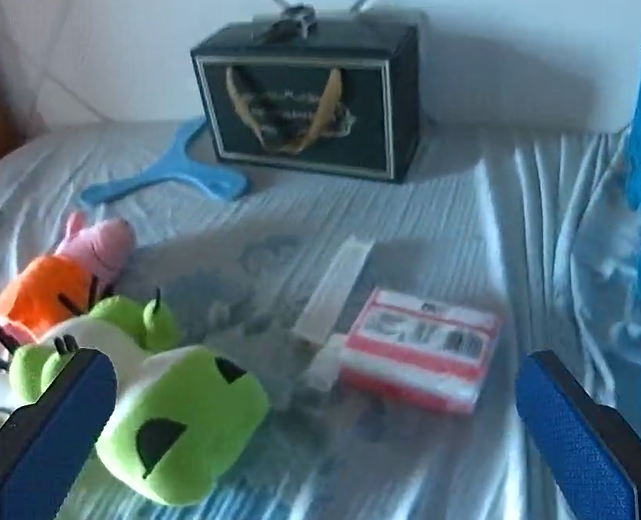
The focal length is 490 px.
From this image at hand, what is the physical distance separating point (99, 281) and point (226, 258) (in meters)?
0.146

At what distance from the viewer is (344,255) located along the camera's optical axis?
50.0cm

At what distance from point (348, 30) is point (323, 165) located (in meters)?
0.177

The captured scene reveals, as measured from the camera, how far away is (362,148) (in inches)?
22.90

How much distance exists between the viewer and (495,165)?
599mm

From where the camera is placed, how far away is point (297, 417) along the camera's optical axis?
0.396 metres

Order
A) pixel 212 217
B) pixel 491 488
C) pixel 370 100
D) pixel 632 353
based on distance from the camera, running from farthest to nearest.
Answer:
pixel 212 217 > pixel 370 100 > pixel 632 353 > pixel 491 488

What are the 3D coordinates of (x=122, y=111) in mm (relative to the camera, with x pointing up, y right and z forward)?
(273, -375, 828)

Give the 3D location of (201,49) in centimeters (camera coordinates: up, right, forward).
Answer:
(26.7, -15.3, 56.6)

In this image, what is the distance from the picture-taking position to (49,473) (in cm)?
7.8

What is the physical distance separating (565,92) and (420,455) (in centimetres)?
54.7

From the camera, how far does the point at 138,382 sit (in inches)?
12.31

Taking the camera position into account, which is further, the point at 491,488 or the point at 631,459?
the point at 491,488

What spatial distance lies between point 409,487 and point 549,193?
1.270 ft

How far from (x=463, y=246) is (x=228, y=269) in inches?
10.23

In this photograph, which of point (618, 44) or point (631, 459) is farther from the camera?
point (618, 44)

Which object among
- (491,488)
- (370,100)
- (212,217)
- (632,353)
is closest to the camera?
(491,488)

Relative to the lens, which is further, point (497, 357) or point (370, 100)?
point (370, 100)

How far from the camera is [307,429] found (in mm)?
387

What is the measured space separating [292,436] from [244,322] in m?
0.135

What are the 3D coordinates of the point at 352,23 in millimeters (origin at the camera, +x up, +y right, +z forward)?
(299, 42, 564)

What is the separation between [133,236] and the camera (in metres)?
0.499

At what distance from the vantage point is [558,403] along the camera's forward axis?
0.092m
